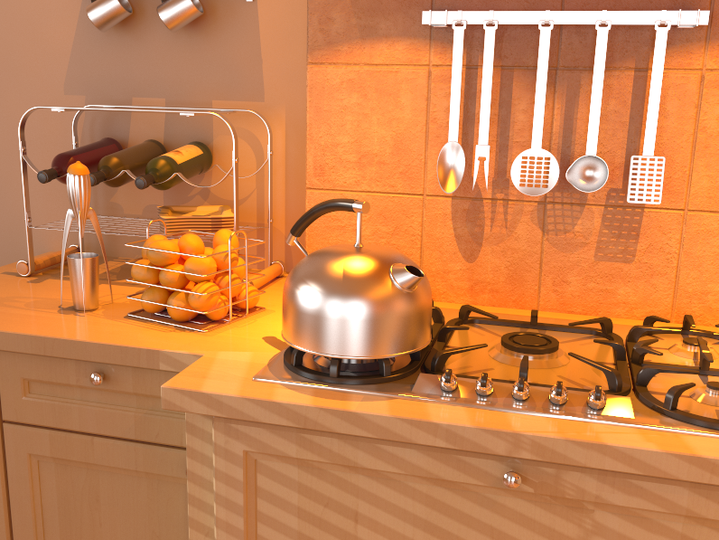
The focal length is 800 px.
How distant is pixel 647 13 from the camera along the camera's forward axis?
1.44 meters

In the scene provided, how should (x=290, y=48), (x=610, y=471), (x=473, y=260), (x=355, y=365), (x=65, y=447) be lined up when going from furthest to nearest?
(x=290, y=48), (x=473, y=260), (x=65, y=447), (x=355, y=365), (x=610, y=471)

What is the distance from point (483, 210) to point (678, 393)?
625 mm

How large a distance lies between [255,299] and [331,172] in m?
0.33

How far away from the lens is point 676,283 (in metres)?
1.56

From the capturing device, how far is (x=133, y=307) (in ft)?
5.20

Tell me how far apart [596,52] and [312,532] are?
38.3 inches

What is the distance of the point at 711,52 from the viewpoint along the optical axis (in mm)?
1462

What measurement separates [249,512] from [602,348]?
655 mm

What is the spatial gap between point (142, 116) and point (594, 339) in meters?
1.20

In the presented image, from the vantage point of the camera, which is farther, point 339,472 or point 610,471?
point 339,472

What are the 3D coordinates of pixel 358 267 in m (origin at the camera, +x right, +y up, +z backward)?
(0.00, 0.00, -1.20)

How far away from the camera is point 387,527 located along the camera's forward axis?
1.16 meters

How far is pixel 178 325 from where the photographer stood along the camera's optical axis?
4.80 ft

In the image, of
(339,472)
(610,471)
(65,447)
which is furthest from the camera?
(65,447)

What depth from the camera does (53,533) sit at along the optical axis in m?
1.52

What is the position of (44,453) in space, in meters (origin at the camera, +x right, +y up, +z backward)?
(-0.59, -0.34, -1.47)

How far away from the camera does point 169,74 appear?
1.89 meters

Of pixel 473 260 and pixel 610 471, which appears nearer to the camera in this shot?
pixel 610 471

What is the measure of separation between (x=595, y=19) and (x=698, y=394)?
27.6 inches

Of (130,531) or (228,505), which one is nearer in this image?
(228,505)

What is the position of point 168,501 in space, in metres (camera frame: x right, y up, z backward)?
(-0.35, -0.42, -1.44)

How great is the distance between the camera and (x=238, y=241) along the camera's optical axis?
61.7 inches
